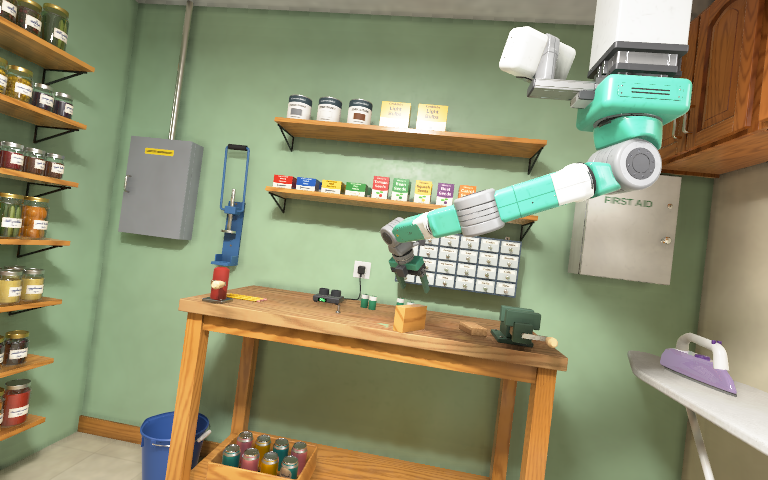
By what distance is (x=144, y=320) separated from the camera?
6.662 feet

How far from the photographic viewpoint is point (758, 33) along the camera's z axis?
45.99 inches

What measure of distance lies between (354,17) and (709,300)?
2127 millimetres

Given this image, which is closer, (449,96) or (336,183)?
(336,183)

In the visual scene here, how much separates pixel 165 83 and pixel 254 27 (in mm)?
574

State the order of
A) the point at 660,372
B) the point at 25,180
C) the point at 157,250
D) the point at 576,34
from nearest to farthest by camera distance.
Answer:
the point at 660,372 → the point at 25,180 → the point at 576,34 → the point at 157,250

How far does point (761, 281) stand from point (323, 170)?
186.2 cm

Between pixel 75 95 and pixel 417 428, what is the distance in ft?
7.503

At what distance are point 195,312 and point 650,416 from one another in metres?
1.989

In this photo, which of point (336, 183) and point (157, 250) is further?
point (157, 250)

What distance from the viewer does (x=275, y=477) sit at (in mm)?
1401

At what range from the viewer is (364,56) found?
1933 millimetres

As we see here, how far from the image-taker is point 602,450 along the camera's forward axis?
173.5 centimetres

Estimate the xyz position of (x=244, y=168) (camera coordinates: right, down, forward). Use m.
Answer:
(-0.732, -0.375, 1.991)

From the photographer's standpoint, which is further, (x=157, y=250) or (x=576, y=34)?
(x=157, y=250)

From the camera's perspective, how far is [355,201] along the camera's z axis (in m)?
1.720

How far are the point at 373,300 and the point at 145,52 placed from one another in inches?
73.21

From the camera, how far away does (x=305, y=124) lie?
1.727 metres

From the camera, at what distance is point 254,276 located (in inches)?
77.34

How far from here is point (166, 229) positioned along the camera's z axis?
75.59 inches

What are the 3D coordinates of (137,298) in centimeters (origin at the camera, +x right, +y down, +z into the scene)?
(-132.5, 31.4, 204.0)

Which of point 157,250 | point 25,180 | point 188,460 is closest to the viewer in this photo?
point 188,460

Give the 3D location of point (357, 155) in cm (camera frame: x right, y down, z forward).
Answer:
(-13.4, -42.8, 192.0)
